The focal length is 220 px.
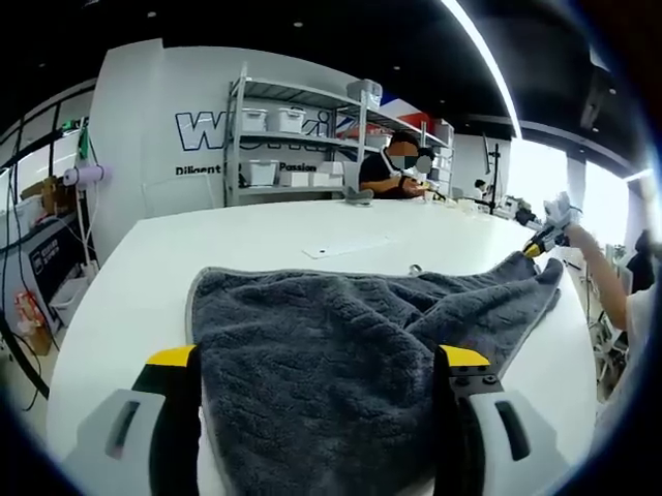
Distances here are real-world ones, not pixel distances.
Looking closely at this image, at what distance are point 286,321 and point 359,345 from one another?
0.077m

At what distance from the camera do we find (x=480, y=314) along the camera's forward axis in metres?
0.211

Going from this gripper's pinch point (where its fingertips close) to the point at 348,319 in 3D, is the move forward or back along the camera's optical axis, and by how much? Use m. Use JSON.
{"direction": "forward", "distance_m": 0.075}

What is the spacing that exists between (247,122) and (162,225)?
1601 mm

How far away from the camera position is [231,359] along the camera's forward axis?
159 millimetres

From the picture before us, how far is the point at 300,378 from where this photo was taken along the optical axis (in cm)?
15.1

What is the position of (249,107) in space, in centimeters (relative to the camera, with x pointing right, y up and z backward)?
(-88.1, 166.7, -205.7)

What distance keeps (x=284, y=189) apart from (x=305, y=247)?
1786mm

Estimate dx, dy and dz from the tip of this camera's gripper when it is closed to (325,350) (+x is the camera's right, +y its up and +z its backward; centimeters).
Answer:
(0.3, -3.9, -5.4)

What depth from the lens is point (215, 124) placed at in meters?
1.933

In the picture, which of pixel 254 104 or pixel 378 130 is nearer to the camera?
pixel 254 104

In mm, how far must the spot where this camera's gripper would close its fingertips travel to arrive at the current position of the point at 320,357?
64

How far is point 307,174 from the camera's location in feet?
7.582

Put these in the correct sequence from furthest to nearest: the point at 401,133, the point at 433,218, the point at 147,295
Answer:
the point at 401,133
the point at 433,218
the point at 147,295

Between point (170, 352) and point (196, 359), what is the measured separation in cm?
1.5

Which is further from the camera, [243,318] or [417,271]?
[417,271]

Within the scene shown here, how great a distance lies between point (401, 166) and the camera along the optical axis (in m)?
1.426

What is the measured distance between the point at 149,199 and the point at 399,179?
1.632 metres

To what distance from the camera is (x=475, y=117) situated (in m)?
3.607

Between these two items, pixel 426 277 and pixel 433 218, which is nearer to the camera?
pixel 426 277

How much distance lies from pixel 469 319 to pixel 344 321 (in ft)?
0.487

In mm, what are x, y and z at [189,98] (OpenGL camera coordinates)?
(-1483, 1661, -1609)

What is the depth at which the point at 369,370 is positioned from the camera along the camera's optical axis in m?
0.156

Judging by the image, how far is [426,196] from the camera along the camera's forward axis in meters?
1.430

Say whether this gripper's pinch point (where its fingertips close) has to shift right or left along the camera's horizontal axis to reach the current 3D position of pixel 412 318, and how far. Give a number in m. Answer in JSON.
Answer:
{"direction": "right", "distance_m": 0.098}

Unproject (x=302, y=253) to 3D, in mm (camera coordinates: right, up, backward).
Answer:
(-44, -7, -427)

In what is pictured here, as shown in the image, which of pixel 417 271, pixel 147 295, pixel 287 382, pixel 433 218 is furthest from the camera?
pixel 433 218
